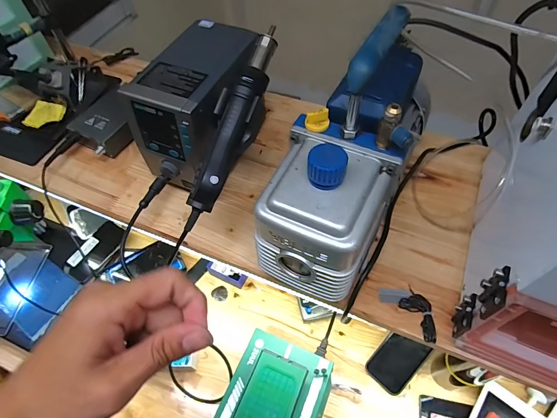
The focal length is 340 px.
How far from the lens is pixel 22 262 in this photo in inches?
29.92

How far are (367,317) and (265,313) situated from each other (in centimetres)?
33.4

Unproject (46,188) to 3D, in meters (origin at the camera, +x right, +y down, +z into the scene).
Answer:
(-0.364, -0.033, 0.540)

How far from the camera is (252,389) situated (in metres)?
0.523

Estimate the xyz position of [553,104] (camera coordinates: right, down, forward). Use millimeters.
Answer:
(273, -104, 342)

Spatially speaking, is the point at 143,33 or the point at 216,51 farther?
the point at 143,33

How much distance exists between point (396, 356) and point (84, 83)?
0.757m

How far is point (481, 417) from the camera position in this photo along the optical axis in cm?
57.4

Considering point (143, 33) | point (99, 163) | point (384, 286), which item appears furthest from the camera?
point (143, 33)

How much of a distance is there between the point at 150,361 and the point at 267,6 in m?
1.738

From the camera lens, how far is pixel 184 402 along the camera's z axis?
62.5 cm

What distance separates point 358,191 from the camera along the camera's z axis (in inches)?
12.73

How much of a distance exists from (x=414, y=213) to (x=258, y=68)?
294 mm

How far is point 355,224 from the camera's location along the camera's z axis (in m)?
0.309

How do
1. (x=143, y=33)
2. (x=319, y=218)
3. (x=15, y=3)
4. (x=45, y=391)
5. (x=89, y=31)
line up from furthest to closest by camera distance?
1. (x=143, y=33)
2. (x=89, y=31)
3. (x=15, y=3)
4. (x=319, y=218)
5. (x=45, y=391)

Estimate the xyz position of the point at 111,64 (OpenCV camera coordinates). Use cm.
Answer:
(-34.5, -29.9, 71.2)

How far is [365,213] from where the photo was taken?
318 millimetres

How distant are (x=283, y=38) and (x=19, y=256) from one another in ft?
4.877

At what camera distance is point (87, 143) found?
58.2 centimetres

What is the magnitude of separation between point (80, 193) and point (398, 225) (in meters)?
0.484

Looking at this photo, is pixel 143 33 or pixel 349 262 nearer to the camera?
pixel 349 262

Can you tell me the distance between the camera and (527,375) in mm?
369

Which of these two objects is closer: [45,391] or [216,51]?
[45,391]
